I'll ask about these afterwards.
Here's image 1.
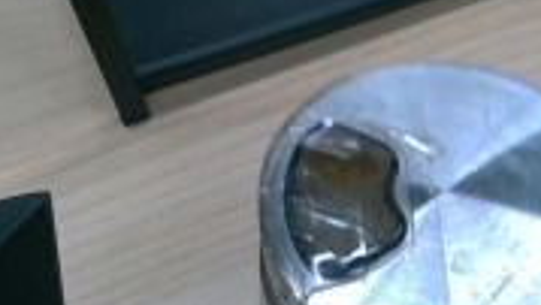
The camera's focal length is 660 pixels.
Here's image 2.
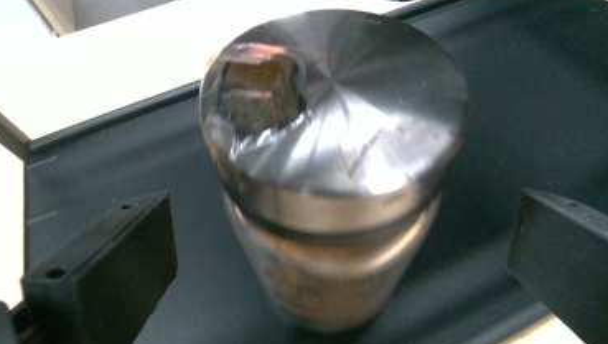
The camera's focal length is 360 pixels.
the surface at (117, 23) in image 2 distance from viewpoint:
33 cm.
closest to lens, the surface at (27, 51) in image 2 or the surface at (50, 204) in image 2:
The surface at (50, 204) in image 2.
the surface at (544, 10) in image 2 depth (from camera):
27 cm.
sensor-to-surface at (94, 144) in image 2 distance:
24 cm.
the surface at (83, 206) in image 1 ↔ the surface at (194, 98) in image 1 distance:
5 cm.
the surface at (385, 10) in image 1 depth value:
22 cm.
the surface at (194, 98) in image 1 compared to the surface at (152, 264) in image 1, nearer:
The surface at (152, 264) in image 1.
